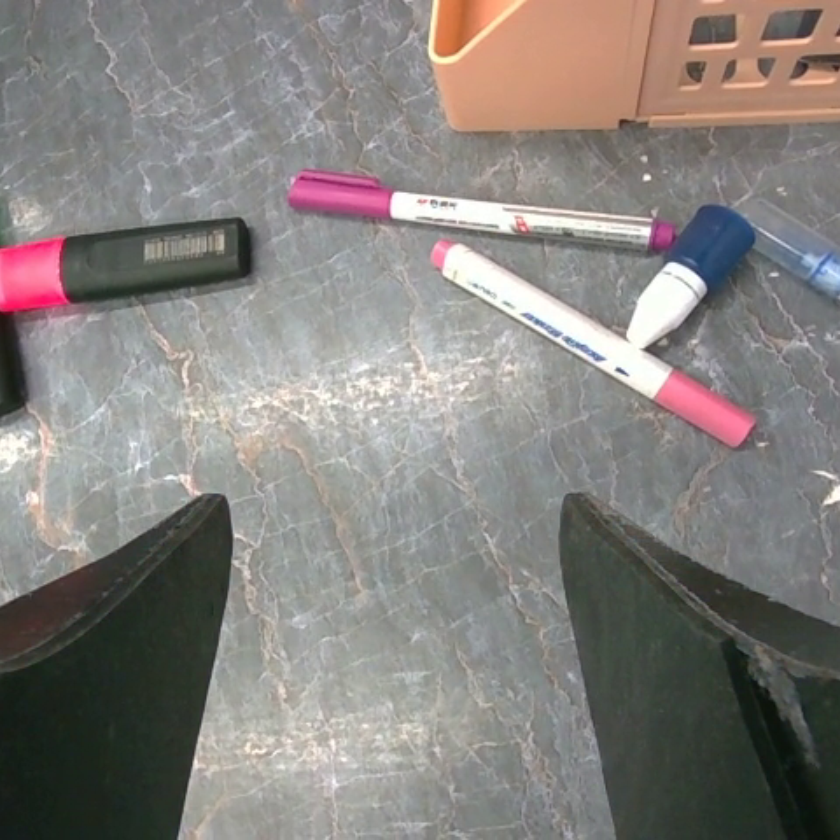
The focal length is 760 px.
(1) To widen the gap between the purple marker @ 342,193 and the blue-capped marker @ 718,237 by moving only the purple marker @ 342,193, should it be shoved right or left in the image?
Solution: Left
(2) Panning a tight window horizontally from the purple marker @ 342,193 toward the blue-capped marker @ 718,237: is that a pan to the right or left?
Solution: Right
